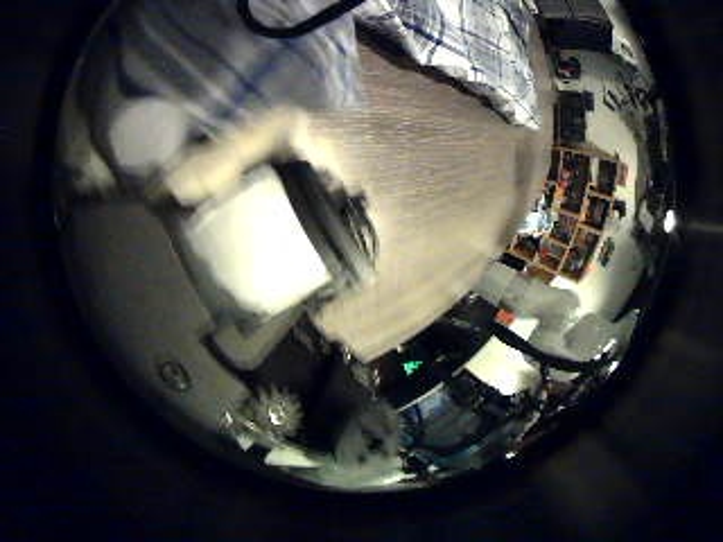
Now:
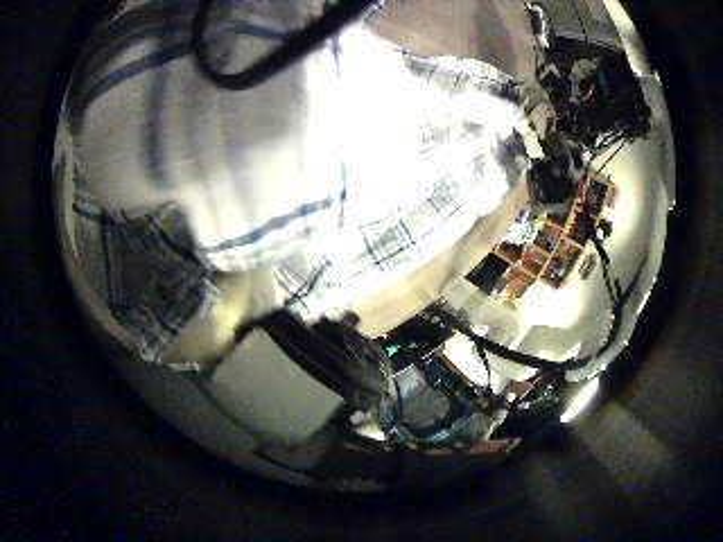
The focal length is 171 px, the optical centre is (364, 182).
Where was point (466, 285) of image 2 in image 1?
[503, 268]
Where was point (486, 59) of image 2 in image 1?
out of view
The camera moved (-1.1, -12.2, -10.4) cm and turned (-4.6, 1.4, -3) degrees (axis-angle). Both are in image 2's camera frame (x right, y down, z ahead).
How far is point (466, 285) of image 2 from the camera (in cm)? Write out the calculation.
Match in image 1: (503, 268)
Lens distortion: too large to triangulate
Estimated depth ≈ 41.4 cm
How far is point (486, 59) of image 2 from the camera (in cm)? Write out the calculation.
Match in image 1: out of view, so can't triangulate
Estimated depth ≈ 16.4 cm
